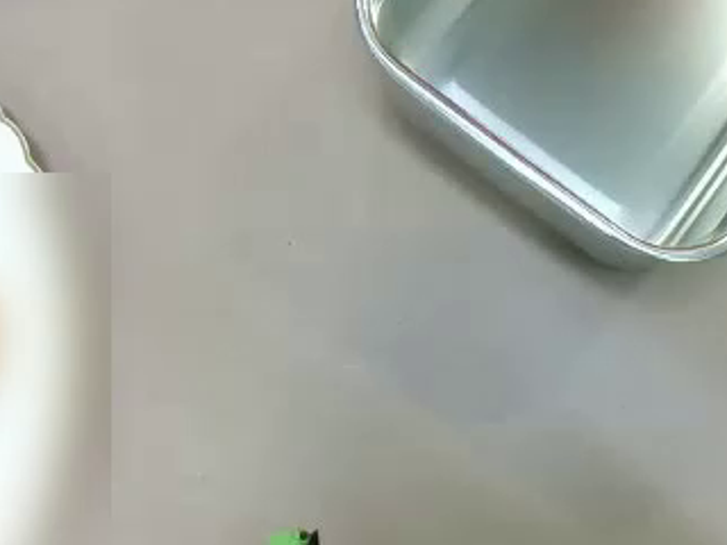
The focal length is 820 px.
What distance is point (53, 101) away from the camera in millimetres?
271

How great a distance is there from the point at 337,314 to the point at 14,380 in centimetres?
10.4

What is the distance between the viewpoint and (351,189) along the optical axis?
0.260m

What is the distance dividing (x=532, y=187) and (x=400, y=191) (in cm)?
5.4

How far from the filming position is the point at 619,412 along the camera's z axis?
24.4cm

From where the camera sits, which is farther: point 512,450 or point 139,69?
point 139,69

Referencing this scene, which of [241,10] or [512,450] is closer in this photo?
[512,450]

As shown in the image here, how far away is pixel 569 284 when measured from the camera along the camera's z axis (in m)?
0.252

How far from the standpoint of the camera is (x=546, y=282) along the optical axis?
25.3 cm

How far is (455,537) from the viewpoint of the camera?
0.240 metres

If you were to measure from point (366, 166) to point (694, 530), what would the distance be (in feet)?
0.517

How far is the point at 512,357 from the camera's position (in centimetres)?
24.9

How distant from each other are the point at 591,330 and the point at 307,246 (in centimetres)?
9.3

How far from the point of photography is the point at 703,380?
0.803 ft

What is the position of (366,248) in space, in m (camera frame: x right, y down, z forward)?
(0.001, -0.007, 0.257)

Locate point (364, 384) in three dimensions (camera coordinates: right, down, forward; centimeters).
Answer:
(0.0, 3.4, 24.9)

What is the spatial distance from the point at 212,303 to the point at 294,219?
3.7cm

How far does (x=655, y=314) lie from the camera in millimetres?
249

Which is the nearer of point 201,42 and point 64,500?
point 64,500

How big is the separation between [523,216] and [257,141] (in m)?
0.089

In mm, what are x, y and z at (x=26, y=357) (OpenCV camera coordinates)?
(-106, 25, 241)
